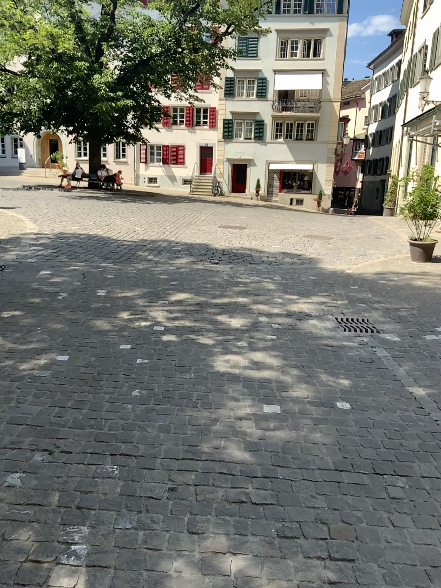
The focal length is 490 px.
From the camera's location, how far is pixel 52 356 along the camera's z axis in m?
3.67

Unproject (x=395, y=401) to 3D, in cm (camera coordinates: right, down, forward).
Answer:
(116, 73, 328)

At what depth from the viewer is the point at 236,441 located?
2660mm

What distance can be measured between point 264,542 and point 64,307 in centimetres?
353

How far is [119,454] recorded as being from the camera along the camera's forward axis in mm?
2451

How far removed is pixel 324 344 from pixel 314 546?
260 centimetres

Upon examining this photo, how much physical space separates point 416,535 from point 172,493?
1.04m

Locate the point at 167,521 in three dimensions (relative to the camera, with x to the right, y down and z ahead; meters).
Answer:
(-0.22, 0.94, 2.00)

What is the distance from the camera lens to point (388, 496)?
7.41 feet

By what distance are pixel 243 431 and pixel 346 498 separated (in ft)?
2.35

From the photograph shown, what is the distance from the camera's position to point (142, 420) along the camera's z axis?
2.81 metres

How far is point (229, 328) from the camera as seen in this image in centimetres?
469

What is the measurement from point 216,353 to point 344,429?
1405 millimetres

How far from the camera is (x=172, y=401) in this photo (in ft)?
10.1

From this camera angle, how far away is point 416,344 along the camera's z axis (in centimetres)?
447

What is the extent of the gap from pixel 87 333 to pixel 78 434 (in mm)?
1715

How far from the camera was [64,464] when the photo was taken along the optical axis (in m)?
2.35

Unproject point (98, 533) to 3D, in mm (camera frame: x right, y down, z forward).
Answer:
(-479, 939, 1914)
